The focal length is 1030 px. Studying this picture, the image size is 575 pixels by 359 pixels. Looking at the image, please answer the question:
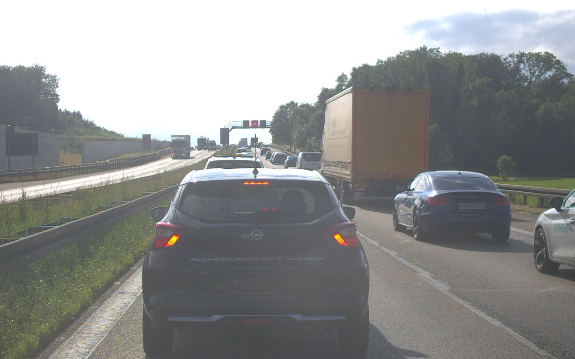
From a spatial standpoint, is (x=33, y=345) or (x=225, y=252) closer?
(x=225, y=252)

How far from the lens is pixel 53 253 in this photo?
37.8ft

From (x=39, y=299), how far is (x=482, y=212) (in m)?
11.2

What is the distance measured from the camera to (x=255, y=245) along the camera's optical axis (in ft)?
24.5

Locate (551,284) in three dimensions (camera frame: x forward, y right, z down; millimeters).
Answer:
(13295, 3445, 1393)

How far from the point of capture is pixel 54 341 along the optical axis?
8.61 m

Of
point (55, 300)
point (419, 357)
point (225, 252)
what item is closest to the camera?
point (225, 252)

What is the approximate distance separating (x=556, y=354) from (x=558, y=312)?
2.46 m

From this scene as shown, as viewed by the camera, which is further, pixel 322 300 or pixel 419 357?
pixel 419 357

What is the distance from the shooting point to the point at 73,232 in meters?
12.8

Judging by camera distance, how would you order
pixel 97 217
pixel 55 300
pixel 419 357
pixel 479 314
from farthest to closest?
1. pixel 97 217
2. pixel 479 314
3. pixel 55 300
4. pixel 419 357

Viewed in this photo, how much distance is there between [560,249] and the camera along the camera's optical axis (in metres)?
13.9

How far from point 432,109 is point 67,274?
23740 mm

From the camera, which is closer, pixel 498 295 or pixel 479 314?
pixel 479 314

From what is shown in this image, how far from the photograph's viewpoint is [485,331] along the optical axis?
926 centimetres

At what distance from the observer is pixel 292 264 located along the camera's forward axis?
7.55 meters

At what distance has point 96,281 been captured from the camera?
12.1 metres

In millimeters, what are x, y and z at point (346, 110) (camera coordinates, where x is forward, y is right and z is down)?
(38855, 2299, -2455)

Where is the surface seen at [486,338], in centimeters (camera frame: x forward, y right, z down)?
(897, 176, 141)

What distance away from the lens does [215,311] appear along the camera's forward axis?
7410mm

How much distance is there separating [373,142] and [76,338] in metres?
25.3

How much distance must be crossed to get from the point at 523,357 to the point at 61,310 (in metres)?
4.24

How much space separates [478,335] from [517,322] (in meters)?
0.87
